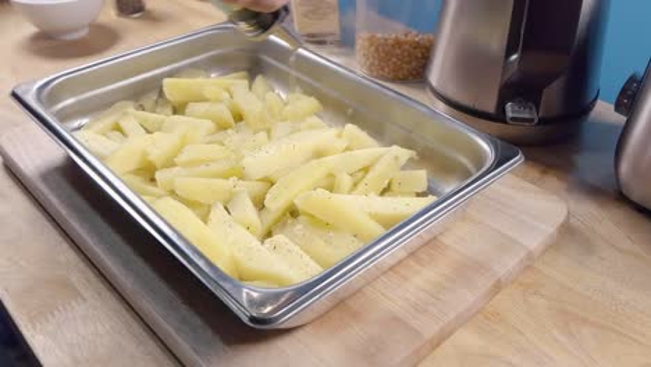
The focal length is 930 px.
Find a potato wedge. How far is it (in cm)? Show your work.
Location: (219, 189)
Edge pixels: (174, 188), (267, 189)
Apparent size = sqrt((267 - 174)**2 + (189 - 188)**2) = 93 px
Actual size ~ 7.2 cm
Depth = focal length * actual size / apparent size = 930 * 7.2 / 93 = 72.0 cm
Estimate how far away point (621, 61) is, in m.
0.983
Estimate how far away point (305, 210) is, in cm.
68.6
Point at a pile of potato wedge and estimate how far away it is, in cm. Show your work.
Location: (255, 175)
Edge pixels: (85, 125), (411, 214)
Apparent size = sqrt((411 - 85)**2 + (214 - 125)**2) = 338 px
Actual size ~ 26.8 cm
Depth = focal length * actual size / apparent size = 930 * 26.8 / 338 = 73.7 cm
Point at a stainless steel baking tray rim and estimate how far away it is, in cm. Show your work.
Location: (312, 288)
Edge pixels: (15, 100), (437, 230)
Apparent size = sqrt((437 - 15)**2 + (230 - 100)**2) = 442 px
Actual size ~ 29.4 cm
Depth = focal length * actual size / apparent size = 930 * 29.4 / 442 = 61.9 cm
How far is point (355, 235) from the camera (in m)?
0.676
